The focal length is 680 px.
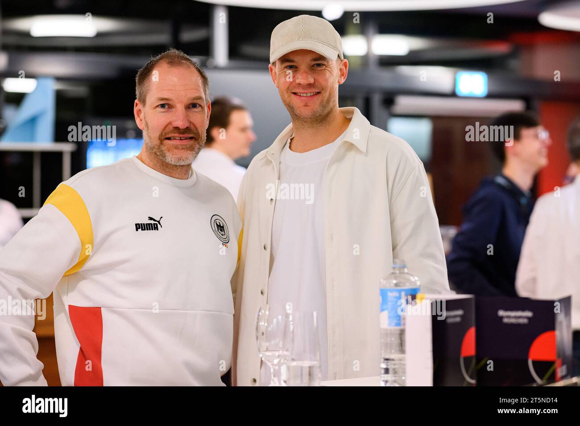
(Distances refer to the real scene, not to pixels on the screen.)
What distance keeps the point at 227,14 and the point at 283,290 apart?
518 cm

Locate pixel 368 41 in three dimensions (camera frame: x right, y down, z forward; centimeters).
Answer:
(85, -186, 737)

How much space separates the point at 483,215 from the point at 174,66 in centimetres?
258

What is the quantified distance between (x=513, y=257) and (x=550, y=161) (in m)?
4.74

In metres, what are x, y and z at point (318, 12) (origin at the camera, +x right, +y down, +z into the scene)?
(0.29, -2.08, 7.05)

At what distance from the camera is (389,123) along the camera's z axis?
7.34m

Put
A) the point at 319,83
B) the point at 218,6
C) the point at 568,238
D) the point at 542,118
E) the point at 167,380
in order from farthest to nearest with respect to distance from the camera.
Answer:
the point at 542,118, the point at 218,6, the point at 568,238, the point at 319,83, the point at 167,380

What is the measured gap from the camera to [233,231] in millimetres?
2346

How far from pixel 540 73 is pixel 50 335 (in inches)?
277

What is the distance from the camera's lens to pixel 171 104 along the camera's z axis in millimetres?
2205

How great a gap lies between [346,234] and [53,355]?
155 centimetres

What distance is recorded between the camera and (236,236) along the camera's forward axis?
7.79 feet

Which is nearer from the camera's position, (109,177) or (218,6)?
(109,177)

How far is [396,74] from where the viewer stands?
23.7 ft

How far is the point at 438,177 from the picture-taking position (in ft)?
26.0

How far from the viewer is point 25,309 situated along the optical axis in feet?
6.30

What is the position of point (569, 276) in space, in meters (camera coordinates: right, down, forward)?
(1.59, 0.36, 3.86)

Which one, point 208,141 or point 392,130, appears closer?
point 208,141

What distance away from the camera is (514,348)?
5.45 feet

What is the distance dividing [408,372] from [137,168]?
110cm

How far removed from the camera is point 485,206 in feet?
13.8

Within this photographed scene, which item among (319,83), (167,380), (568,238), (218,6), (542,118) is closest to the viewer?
(167,380)
